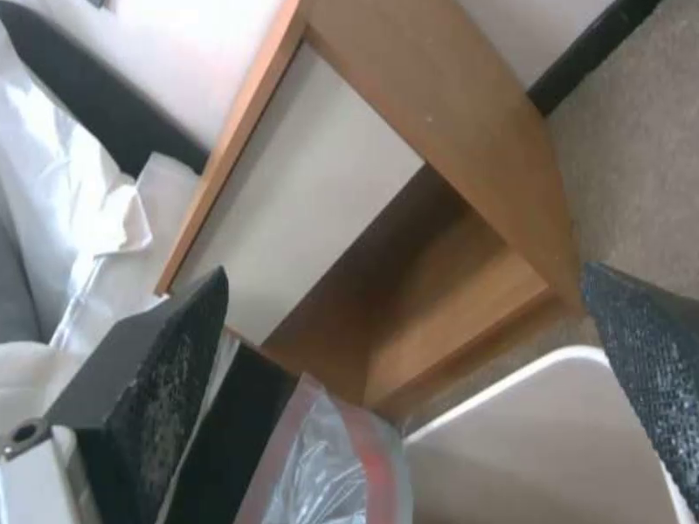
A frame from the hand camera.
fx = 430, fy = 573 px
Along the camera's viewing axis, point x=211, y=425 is 0.64 meters out.
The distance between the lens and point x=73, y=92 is 0.77 meters.
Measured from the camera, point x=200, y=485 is 0.60 meters away.
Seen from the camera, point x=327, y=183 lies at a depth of 0.47 meters.
